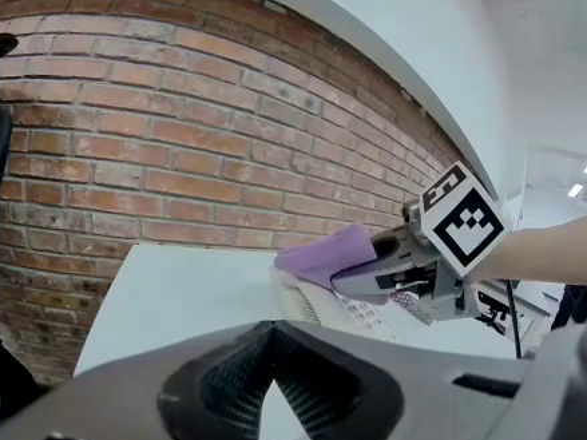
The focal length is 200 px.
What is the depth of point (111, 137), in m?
0.363
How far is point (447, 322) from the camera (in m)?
0.361
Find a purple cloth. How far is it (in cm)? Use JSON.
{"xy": [316, 261], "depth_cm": 24.1}
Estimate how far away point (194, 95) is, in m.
0.409
